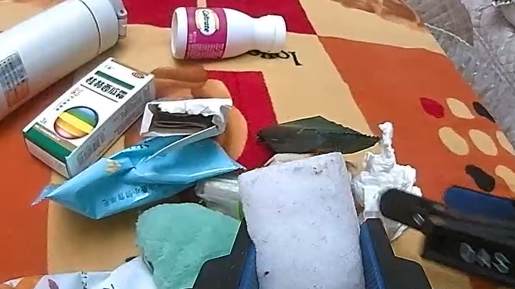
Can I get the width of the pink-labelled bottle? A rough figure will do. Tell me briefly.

The pink-labelled bottle: about 0.05 m.

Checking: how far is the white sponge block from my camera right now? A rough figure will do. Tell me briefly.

Its depth is about 0.10 m.

